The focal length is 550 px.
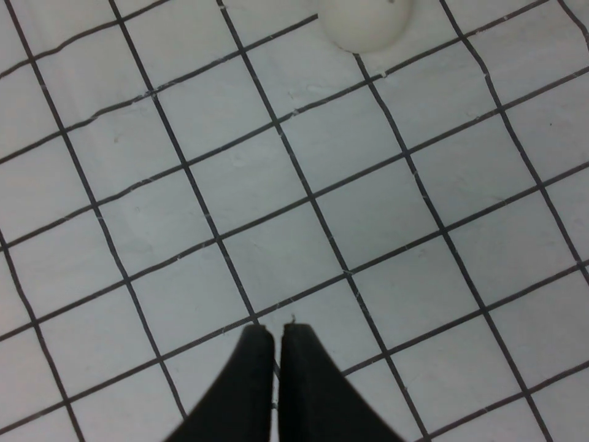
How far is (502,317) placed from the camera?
259 millimetres

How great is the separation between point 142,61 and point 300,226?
115 millimetres

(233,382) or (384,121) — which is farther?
(384,121)

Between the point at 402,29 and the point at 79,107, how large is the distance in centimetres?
16.3

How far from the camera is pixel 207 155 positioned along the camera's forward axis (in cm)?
26.8

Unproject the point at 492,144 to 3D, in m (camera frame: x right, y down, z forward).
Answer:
(0.093, -0.036, 0.267)

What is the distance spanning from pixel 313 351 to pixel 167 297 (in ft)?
0.563

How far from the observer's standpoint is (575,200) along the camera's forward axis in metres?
0.264

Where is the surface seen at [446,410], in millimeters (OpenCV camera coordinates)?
(69, 86, 254)

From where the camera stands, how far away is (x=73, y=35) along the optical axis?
276 millimetres

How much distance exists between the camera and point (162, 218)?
0.866ft

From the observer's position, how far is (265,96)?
0.271 m

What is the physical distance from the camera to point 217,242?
262 millimetres

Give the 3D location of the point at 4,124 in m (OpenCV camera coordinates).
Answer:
(-0.145, -0.048, 0.271)

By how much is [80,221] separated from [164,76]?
8.2cm

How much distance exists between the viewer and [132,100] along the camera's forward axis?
272 mm

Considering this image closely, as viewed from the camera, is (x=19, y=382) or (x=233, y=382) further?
(x=19, y=382)

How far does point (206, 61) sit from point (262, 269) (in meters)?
0.107

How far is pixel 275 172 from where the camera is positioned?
10.49 inches

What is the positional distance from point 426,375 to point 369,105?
0.129m
